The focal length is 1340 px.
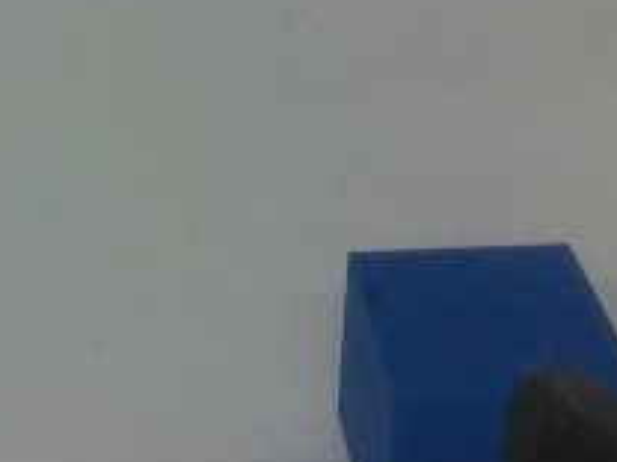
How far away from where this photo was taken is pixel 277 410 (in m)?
0.352

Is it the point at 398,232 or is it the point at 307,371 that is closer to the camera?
the point at 307,371

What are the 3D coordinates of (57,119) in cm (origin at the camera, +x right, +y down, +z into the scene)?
(-8.7, -3.9, 46.5)

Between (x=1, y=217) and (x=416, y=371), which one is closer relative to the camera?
(x=416, y=371)

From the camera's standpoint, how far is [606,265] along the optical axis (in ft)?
1.339

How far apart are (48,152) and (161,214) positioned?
0.179 ft

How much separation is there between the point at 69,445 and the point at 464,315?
0.104 meters

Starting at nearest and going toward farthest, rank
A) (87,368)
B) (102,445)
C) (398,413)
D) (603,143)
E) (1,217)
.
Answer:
1. (398,413)
2. (102,445)
3. (87,368)
4. (1,217)
5. (603,143)

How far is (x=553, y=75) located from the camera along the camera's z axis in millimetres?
500

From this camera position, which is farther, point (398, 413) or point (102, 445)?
point (102, 445)

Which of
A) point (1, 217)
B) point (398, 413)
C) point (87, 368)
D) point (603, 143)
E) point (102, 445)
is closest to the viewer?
point (398, 413)

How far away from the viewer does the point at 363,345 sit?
12.17 inches

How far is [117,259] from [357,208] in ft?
0.255

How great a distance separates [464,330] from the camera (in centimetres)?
30.0

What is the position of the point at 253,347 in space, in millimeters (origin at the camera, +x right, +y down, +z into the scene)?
(-15, 32, 372)

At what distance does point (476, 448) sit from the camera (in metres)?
0.291

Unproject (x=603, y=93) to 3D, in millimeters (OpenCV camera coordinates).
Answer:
(100, -48, 489)

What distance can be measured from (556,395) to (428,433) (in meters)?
0.174

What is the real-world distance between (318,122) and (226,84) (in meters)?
0.041

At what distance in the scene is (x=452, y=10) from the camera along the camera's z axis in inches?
21.35

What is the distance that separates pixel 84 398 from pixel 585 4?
289 millimetres

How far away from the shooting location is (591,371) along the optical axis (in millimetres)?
291

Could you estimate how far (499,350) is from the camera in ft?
0.969
